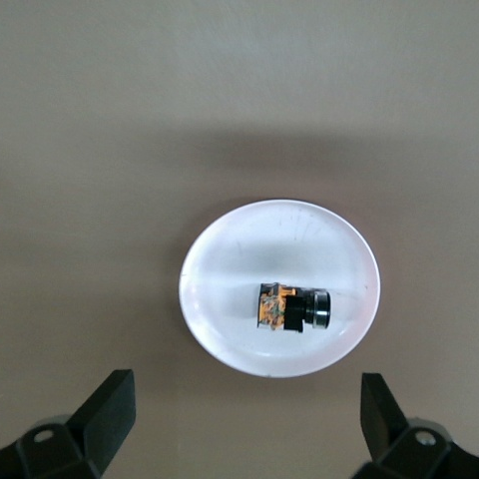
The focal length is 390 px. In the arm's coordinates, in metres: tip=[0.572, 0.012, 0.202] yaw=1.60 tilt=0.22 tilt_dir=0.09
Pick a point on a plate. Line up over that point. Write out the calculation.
Plate: pixel (286, 241)
Spot straight below the gripper: (259, 234)
Gap right in the image: about 0.025 m
Gap up in the image: about -0.009 m
Image right, in the arm's axes = (cos(yaw), sin(yaw)) = (cos(1.60), sin(1.60)) = (-0.029, 1.000)
Image up, in the arm's axes = (-sin(yaw), cos(yaw)) = (-1.000, -0.029)
Move = gap right * image right + gap up * image up = 0.025 * (-0.029, 1.000) + (-0.009) * (-1.000, -0.029) = (0.008, 0.025) m
New position = tip + move = (0.572, 0.012) + (0.008, 0.025) = (0.580, 0.037) m
Length of the move = sqrt(0.008^2 + 0.025^2) = 0.026 m
Already lined up (within 0.02 m)? 0.026 >= 0.02, so no
